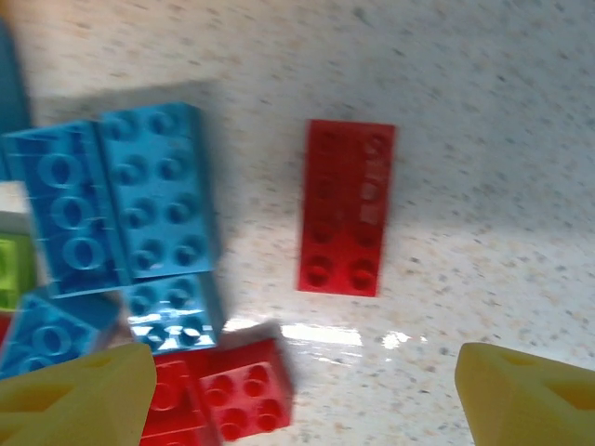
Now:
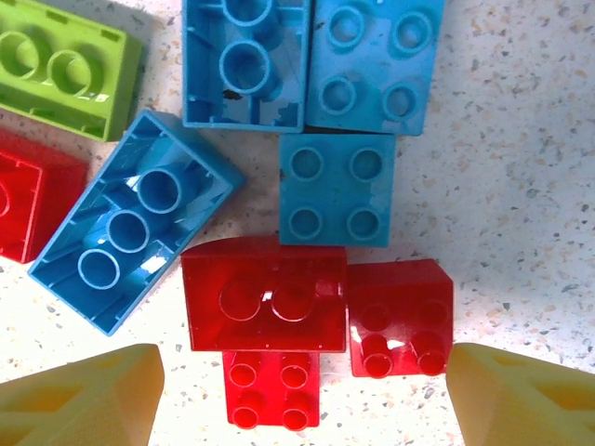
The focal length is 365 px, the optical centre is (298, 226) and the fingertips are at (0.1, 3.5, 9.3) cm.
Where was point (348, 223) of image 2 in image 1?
[181, 336]
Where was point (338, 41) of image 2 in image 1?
[138, 227]
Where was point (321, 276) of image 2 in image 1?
[175, 375]
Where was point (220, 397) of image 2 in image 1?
out of view
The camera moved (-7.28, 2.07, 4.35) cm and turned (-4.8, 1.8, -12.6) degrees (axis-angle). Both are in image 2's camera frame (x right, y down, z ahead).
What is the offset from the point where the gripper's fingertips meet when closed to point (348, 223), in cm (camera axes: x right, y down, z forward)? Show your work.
Match in image 1: (181, 336)
Lens distortion: small
Without the rotation = (181, 336) rotated by (4.8, -1.8, 12.6) degrees = (153, 276)
Shift in x = 153 - 348 = -195 px
Pixels from centre = 153 - 298 = -145 px
Depth = (focal length * move right - pixels from centre * move ahead) / shift = (365 * (-7.28) - (-145) * 4.35) / (-195) = (-2657.2 - (-630.75)) / (-195) = -2026.45 / (-195) = 10.4 cm
Right of the camera = (x - centre x) * depth / focal length = (348 - 298) * 10.4 / 365 = 1.4 cm
Down from the camera = (y - centre y) * depth / focal length = (223 - 226) * 10.4 / 365 = -0.1 cm
From the fingertips = (right, down, depth) - fingertips = (1.4, -0.1, 10.4) - (0.1, 3.5, 9.3) = (1.3, -3.6, 1.1) cm
Would closing now pinch that exact spot? no
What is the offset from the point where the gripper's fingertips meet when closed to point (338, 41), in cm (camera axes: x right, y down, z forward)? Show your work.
Match in image 1: (138, 227)
Lens distortion: small
Without the rotation = (138, 227) rotated by (4.8, -1.8, 12.6) degrees = (130, 159)
Shift in x = 130 - 338 = -208 px
Pixels from centre = 130 - 298 = -168 px
Depth = (focal length * move right - pixels from centre * move ahead) / shift = (365 * (-7.28) - (-168) * 4.35) / (-208) = (-2657.2 - (-730.8)) / (-208) = -1926.4 / (-208) = 9.3 cm
Right of the camera = (x - centre x) * depth / focal length = (338 - 298) * 9.3 / 365 = 1.0 cm
Down from the camera = (y - centre y) * depth / focal length = (41 - 226) * 9.3 / 365 = -4.7 cm
From the fingertips = (right, down, depth) - fingertips = (1.0, -4.7, 9.3) - (0.1, 3.5, 9.3) = (0.9, -8.2, 0.0) cm
Would closing now pinch that exact spot? no
